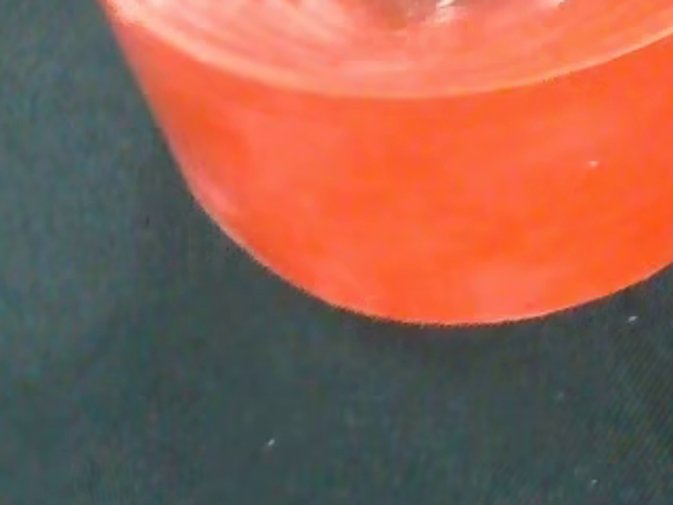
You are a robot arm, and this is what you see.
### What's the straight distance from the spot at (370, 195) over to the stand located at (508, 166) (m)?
0.017 m

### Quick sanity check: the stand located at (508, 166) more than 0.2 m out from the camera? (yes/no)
No

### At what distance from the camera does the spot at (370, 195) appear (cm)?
14.6 cm

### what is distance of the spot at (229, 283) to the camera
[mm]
178 mm

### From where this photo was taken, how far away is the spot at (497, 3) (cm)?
16.0 cm

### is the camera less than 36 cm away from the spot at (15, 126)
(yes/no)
Yes

